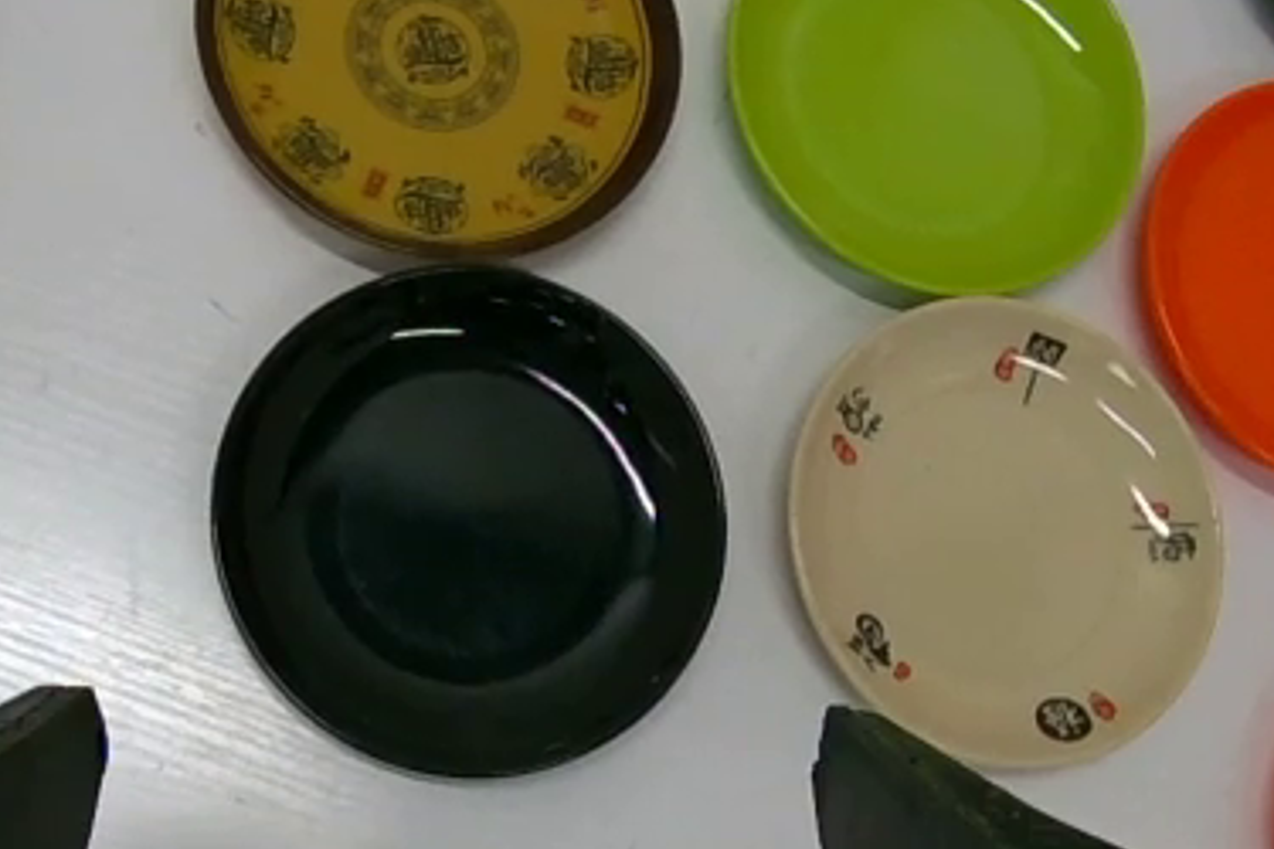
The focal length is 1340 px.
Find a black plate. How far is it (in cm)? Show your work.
Position in the image: (470, 483)
Opposite edges: (215, 522), (721, 522)
Span in pixels = 721 - 215 = 506 px
True span ~ 14.7 cm
Depth = focal length * true span / span in pixels = 1340 * 14.7 / 506 = 38.9 cm
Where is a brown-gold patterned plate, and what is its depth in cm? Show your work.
Position in the image: (429, 8)
Opposite edges: (198, 35), (677, 35)
Span in pixels = 677 - 198 = 479 px
True span ~ 15.0 cm
Depth = focal length * true span / span in pixels = 1340 * 15.0 / 479 = 42.0 cm
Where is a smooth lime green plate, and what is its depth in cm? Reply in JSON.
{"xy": [935, 89], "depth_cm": 45.2}
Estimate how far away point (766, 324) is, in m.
0.430
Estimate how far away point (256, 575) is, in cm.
37.1
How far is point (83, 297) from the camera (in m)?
0.388
